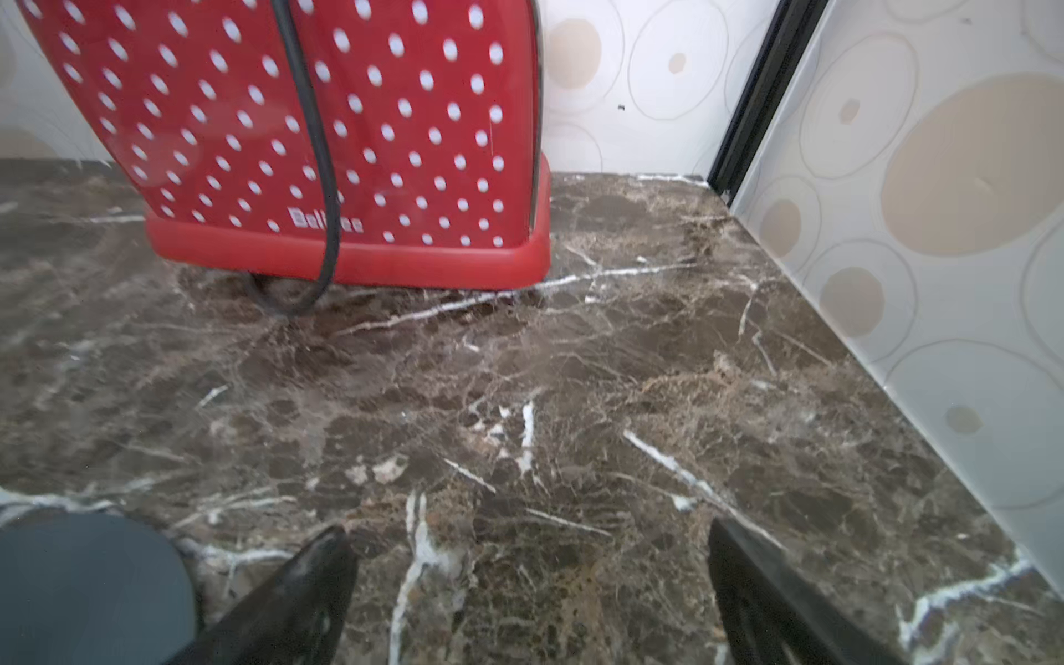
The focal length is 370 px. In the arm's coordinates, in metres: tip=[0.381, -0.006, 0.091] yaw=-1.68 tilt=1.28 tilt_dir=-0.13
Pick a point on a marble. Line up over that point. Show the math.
Marble: pixel (526, 439)
Going straight down, the gripper lands at: (519, 616)
Gap right in the picture ≈ 0.001 m
Gap up in the picture ≈ 0.073 m
Picture right, in the arm's axes = (cos(yaw), sin(yaw)) = (cos(-1.68), sin(-1.68)) = (-0.109, -0.994)
Picture up, in the arm's axes = (-sin(yaw), cos(yaw)) = (0.994, -0.109)
Move = gap right × picture right + gap up × picture up = 0.001 × (-0.109, -0.994) + 0.073 × (0.994, -0.109) = (0.072, -0.009) m
Goal = tip + move = (0.381, -0.006) + (0.072, -0.009) = (0.453, -0.015) m
Distance to move = √(0.072² + (-0.009)²) = 0.073 m
Lined up before the move (within 0.02 m)? 0.073 ≥ 0.02, so no
